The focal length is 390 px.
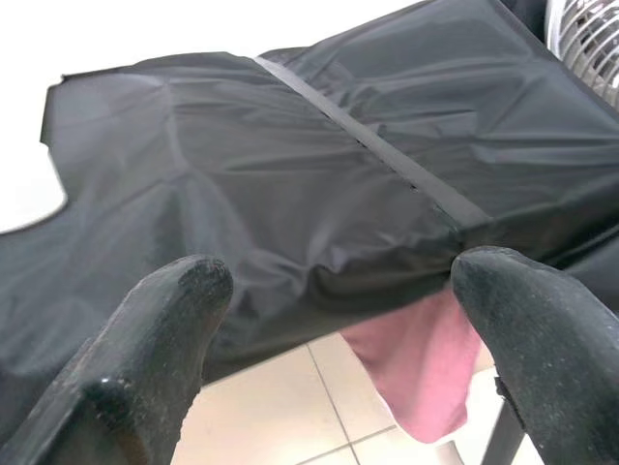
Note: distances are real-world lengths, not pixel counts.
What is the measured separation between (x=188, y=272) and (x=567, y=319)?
7.1cm

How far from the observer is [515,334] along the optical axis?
3.08 inches

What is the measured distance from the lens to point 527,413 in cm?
7.5

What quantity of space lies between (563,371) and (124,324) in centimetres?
7.4

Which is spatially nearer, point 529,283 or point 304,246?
point 529,283

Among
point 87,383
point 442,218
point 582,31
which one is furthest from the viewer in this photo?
point 582,31

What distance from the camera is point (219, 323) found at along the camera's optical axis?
3.84 inches

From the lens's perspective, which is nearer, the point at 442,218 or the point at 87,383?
the point at 87,383

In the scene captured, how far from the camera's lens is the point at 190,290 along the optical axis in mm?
79

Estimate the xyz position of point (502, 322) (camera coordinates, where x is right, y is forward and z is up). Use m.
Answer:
(0.041, 0.083, -0.020)

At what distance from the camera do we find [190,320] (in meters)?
0.077

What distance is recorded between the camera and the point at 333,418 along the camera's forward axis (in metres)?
0.802

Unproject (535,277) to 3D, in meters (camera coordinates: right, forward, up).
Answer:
(0.044, 0.076, -0.010)

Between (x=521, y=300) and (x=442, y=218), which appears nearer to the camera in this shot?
(x=521, y=300)

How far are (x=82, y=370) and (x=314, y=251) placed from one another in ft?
0.498

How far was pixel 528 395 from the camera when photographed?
7.5 cm

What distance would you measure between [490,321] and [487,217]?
0.406 ft

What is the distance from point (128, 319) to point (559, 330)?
74 mm

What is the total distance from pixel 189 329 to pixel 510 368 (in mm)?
65

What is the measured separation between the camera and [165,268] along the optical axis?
8.7cm

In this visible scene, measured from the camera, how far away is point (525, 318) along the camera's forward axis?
0.075 meters

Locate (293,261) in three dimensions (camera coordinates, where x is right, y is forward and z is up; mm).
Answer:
(-8, 204, -18)

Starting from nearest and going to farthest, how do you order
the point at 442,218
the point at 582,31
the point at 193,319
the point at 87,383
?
1. the point at 87,383
2. the point at 193,319
3. the point at 442,218
4. the point at 582,31
